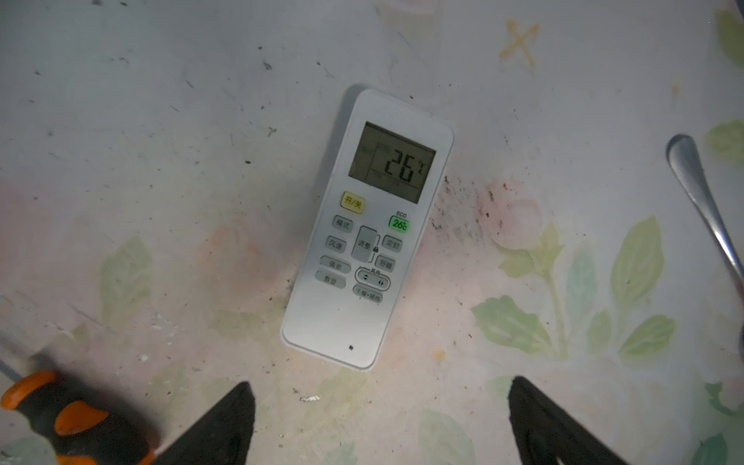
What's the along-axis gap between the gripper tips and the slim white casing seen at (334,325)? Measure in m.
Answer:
Around 0.057 m to go.
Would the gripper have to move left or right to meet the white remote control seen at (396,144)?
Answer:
Going by the photo, right.
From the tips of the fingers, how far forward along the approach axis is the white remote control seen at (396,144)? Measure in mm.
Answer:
Something like 92 mm.
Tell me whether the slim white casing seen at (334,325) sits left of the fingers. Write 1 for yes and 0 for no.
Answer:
1
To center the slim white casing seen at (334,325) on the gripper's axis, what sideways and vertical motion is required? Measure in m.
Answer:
The gripper should go 0.024 m left and 0.022 m down.
